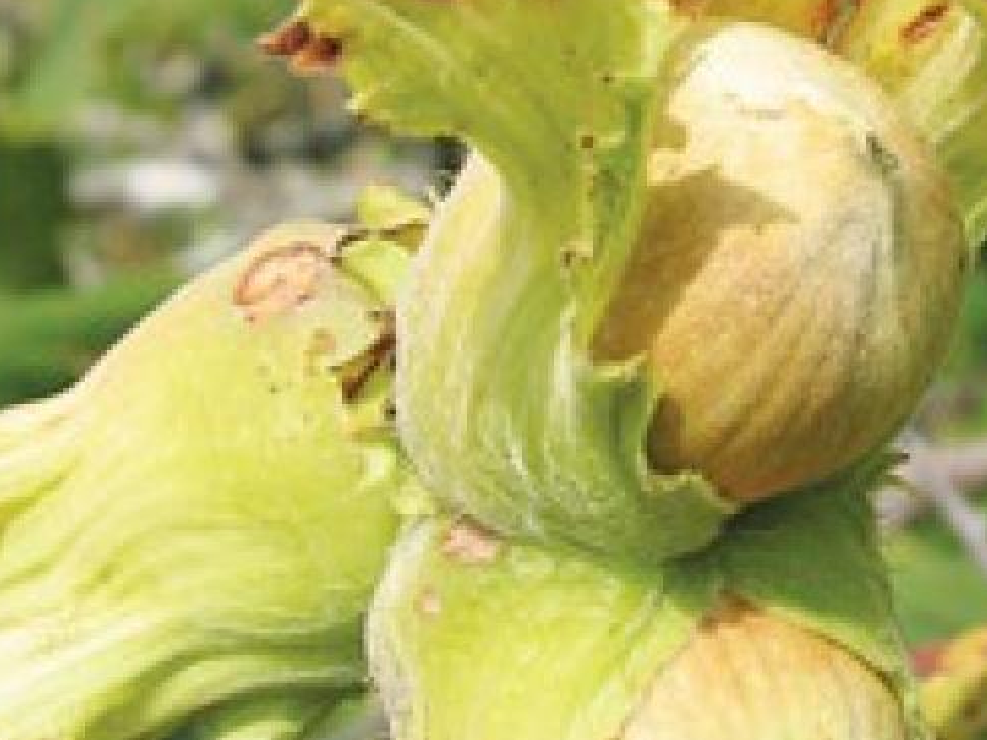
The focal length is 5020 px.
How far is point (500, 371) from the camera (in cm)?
20.2
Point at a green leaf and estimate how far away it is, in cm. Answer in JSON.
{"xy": [514, 203], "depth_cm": 19.8}
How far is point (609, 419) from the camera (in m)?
0.200
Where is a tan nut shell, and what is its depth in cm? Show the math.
Position in the image: (785, 265)
Edge pixels: (777, 492), (789, 39)
Apparent size = √((789 - 777)² + (492 - 39)²) = 453 px
Physical size ≈ 1.8 cm
Distance = focal length × physical size / apparent size = 5020 × 1.8 / 453 = 19.9 cm
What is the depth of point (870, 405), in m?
0.200
